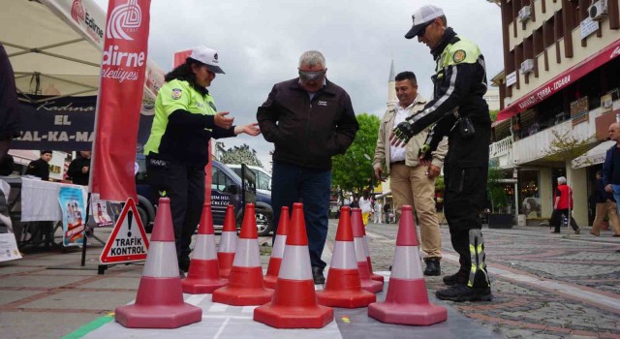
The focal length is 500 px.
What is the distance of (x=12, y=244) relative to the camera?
15.6 ft

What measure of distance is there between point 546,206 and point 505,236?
52.7 feet

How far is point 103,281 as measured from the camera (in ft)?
14.7

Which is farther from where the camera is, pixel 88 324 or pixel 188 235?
pixel 188 235

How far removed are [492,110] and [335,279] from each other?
7218cm

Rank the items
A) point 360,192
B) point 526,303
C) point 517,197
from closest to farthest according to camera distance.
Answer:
point 526,303 → point 517,197 → point 360,192

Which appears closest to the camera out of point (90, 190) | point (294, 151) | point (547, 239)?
point (294, 151)

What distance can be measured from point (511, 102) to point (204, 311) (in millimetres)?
30470

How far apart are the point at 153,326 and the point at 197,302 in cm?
82

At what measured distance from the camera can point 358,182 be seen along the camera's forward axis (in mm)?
62781

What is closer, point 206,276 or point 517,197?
point 206,276

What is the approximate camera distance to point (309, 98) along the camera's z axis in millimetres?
4500

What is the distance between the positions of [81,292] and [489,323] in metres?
2.91

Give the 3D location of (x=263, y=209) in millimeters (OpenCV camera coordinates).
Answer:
(-1212, 1037, 12992)

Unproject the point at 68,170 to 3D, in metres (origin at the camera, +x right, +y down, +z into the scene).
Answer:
(-4.48, 0.03, 9.34)

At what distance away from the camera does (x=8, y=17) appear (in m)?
7.14

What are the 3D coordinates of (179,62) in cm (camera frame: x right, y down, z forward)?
(-201, -165, 776)

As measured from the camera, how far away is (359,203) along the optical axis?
27.6 metres

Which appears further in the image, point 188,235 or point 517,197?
point 517,197

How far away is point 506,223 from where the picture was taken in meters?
23.0

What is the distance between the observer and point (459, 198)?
12.4 feet

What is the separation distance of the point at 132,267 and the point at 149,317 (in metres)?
3.11

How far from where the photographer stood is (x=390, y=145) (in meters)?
5.52
